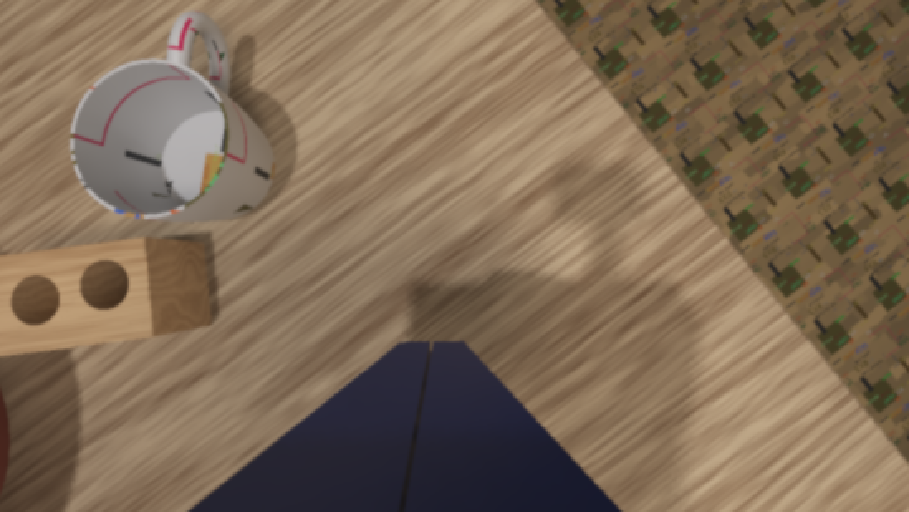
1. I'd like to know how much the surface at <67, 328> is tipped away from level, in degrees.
0°
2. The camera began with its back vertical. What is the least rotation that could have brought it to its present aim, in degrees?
86°
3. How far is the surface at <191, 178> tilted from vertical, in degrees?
90°
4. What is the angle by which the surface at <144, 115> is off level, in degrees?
84°
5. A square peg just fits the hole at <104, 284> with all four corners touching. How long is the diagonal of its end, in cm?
2.3 cm
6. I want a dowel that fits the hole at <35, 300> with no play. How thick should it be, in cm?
2.3 cm
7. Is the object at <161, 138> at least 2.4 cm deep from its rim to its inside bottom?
yes
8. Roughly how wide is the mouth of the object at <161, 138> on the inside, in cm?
6.8 cm
